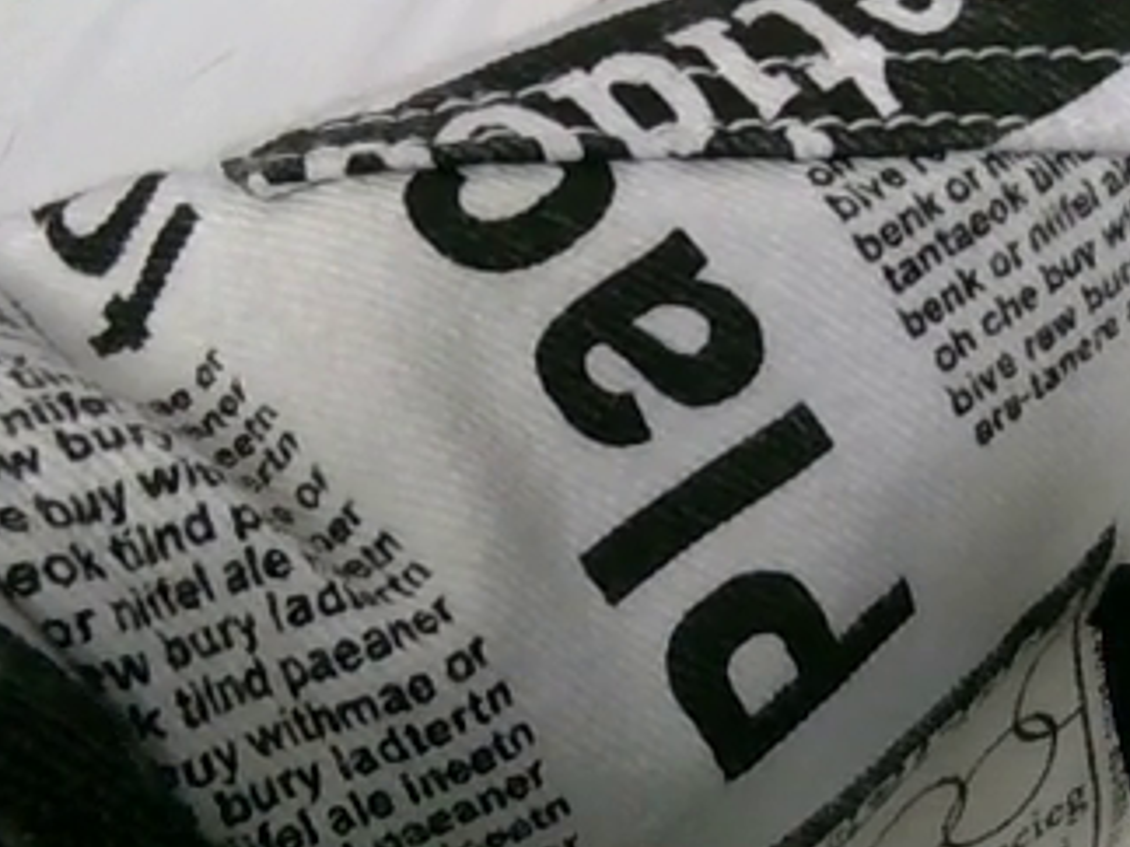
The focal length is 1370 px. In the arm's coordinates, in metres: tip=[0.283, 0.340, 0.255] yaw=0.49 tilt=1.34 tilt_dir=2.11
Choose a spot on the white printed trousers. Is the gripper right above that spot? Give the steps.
White printed trousers: at (666, 285)
Where the gripper would land: (735, 586)
Offset right in the picture ≈ 0.005 m, after correcting for the viewing angle (in raw pixels, the point is left of the landing spot)
Offset up in the picture ≈ 0.009 m
Picture right, in the arm's axes = (cos(yaw), sin(yaw)) = (cos(0.49), sin(0.49)) = (0.882, 0.471)
Picture up, in the arm's axes = (-sin(yaw), cos(yaw)) = (-0.471, 0.882)
Move = offset right × picture right + offset up × picture up = 0.005 × (0.882, 0.471) + 0.009 × (-0.471, 0.882) = (0.000, 0.010) m
Goal = tip + move = (0.283, 0.340) + (0.000, 0.010) = (0.283, 0.350) m
Length of the move = √(0.000² + 0.010²) = 0.010 m
Lined up (within 0.02 m)? 0.010 < 0.02, so yes
